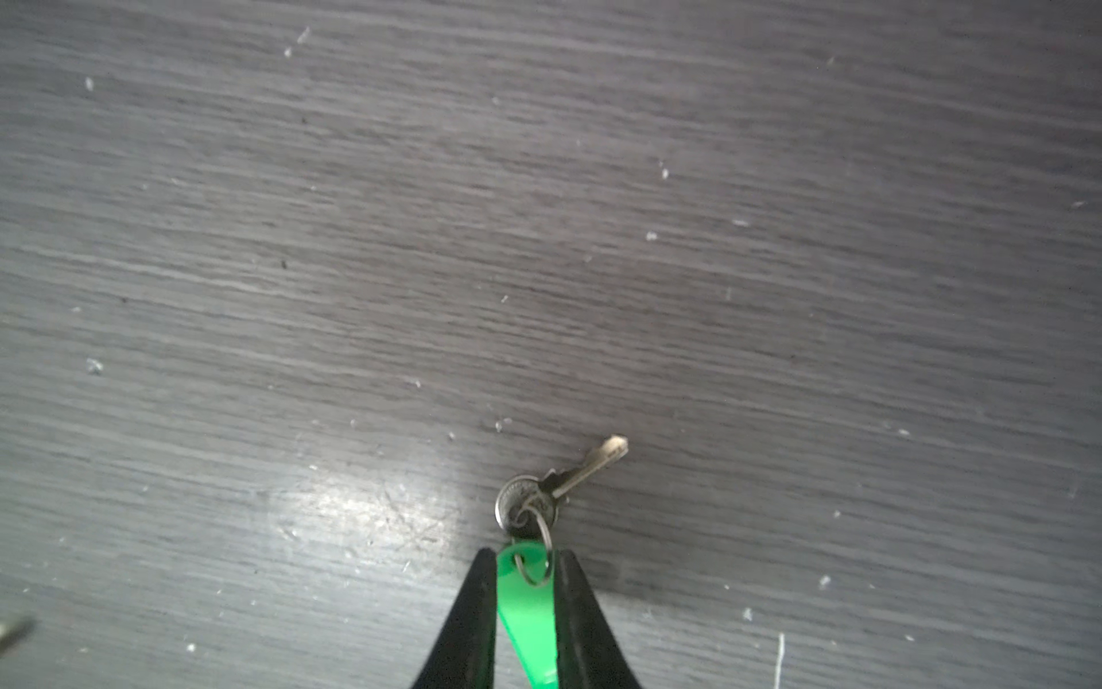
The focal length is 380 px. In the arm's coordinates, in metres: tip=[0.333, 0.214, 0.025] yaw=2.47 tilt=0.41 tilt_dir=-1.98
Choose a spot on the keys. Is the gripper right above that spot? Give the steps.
Keys: pixel (520, 500)
Spot straight below the gripper: (525, 553)
Gap right in the picture ~ -0.002 m
Gap up in the picture ~ 0.011 m
Picture right, in the arm's axes = (cos(yaw), sin(yaw)) = (cos(2.47), sin(2.47)) = (-0.783, 0.622)
Picture up, in the arm's axes = (-sin(yaw), cos(yaw)) = (-0.622, -0.783)
Move = gap right * picture right + gap up * picture up = -0.002 * (-0.783, 0.622) + 0.011 * (-0.622, -0.783) = (-0.005, -0.010) m
New position = tip + move = (0.333, 0.214) + (-0.005, -0.010) = (0.328, 0.204) m
Distance to move = sqrt((-0.005)**2 + (-0.010)**2) = 0.011 m
Lined up (within 0.02 m)? 0.011 < 0.02, so yes
